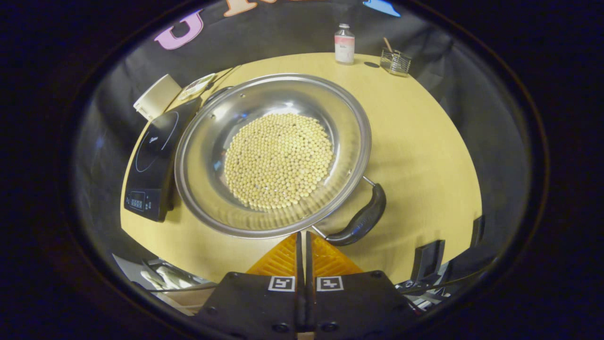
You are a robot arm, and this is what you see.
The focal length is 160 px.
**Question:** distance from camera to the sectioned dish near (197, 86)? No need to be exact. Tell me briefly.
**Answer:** 38 centimetres or so.

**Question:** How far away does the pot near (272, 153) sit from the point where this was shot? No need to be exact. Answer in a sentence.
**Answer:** The camera is 23 centimetres from the pot near (272, 153).

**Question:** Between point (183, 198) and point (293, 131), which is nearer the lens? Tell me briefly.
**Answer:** Point (183, 198), by the look of it.

